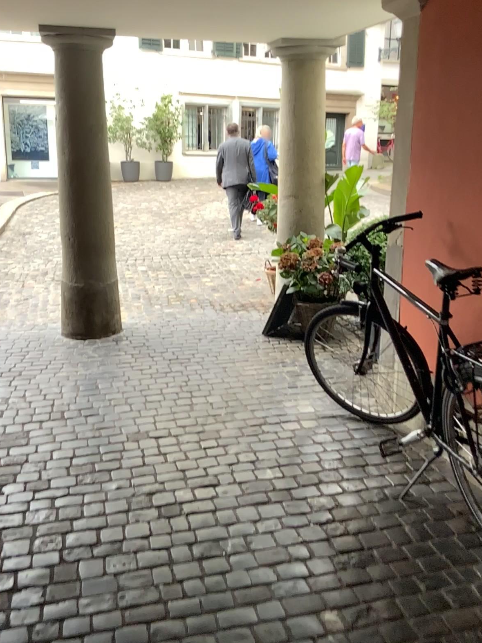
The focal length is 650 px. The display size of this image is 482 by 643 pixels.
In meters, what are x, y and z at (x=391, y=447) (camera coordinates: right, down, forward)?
(0.71, 0.59, 3.08)

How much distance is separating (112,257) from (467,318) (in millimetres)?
2967

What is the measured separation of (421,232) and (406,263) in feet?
0.78

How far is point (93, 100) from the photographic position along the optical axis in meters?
4.49

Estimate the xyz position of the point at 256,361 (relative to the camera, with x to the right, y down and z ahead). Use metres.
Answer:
(0.10, 0.27, 4.39)

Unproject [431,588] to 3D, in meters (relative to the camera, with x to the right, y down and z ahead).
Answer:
(0.62, 0.87, 2.15)

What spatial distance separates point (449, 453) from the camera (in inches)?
101

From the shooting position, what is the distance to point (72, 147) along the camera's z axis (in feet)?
14.9

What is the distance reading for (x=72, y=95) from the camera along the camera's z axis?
175 inches

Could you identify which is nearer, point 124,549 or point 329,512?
point 124,549

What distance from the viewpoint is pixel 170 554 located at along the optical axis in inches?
92.0

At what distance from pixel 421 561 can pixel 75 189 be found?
3.46 m

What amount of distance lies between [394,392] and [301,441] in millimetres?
673

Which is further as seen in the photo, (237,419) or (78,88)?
(78,88)

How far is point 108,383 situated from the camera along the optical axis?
3992mm

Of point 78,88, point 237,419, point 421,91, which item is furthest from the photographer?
point 78,88

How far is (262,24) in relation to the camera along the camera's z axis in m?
3.88

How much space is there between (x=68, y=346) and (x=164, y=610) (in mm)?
2847

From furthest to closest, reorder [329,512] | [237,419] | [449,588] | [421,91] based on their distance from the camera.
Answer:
[237,419] → [421,91] → [329,512] → [449,588]

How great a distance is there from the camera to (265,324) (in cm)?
491

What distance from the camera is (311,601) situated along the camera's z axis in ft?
6.89

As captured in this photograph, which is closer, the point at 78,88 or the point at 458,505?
the point at 458,505

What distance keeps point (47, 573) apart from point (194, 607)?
523 mm
